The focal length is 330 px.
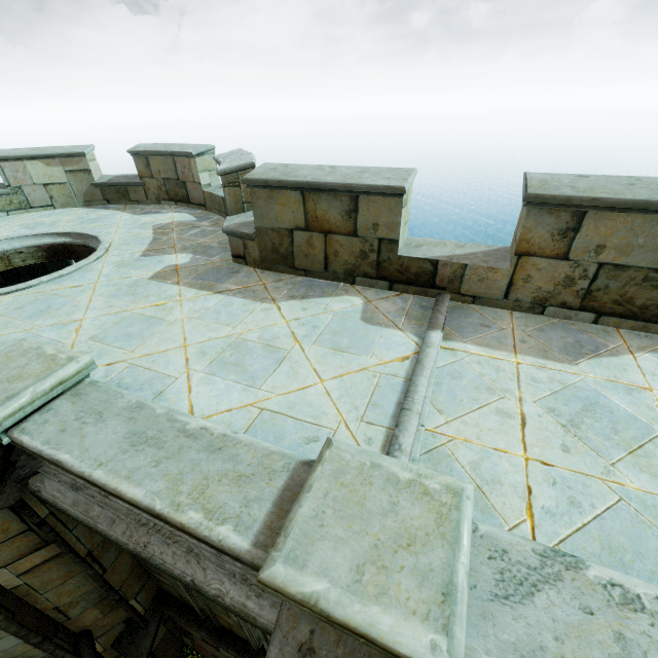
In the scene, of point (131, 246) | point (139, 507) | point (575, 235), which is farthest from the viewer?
point (131, 246)

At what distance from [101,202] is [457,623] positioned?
40.1ft

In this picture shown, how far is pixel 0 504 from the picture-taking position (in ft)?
10.2

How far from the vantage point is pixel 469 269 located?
428 cm

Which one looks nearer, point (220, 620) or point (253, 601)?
point (253, 601)

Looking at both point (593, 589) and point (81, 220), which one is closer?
point (593, 589)

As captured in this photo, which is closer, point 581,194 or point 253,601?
point 253,601

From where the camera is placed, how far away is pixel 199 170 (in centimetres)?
848

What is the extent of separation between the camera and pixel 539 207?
11.9ft

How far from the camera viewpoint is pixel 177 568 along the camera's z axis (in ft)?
8.66

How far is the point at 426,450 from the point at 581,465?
1144mm

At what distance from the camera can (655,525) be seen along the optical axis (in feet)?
6.97

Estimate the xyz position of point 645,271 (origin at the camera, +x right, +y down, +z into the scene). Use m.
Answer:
(3.43, -0.62, 3.56)

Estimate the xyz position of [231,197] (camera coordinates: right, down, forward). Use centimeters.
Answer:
(-175, -236, 592)

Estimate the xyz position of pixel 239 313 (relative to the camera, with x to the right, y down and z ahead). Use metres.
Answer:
(-1.22, -0.22, 4.46)

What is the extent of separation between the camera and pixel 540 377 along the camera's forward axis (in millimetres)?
3283

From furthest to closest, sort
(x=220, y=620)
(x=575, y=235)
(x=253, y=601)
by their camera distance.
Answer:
(x=220, y=620)
(x=575, y=235)
(x=253, y=601)

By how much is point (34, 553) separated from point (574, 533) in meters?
5.65

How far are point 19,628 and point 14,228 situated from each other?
827 cm

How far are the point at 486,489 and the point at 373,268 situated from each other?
3.22 meters

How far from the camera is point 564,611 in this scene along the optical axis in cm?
166

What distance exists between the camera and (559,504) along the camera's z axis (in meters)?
2.25

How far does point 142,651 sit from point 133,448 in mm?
5378
